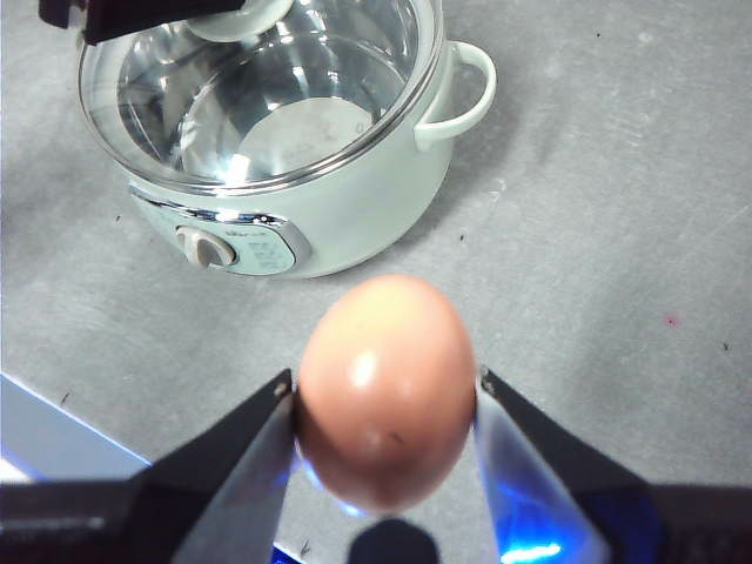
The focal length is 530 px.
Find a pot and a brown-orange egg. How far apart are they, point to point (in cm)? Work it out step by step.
Pot: pixel (354, 200), depth ≈ 32.7 cm
Brown-orange egg: pixel (387, 366), depth ≈ 10.9 cm
Gap in the image plane ≈ 7.0 cm
Depth gap = 32.7 − 10.9 = 21.8 cm
Straight-line distance = √(gap in the image plane² + depth gap²) = √(7.0² + 21.8²) = 22.9 cm
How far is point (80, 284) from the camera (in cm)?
44.6
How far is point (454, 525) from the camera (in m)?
0.340
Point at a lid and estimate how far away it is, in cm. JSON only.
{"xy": [272, 106], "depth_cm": 47.7}
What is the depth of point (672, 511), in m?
0.057
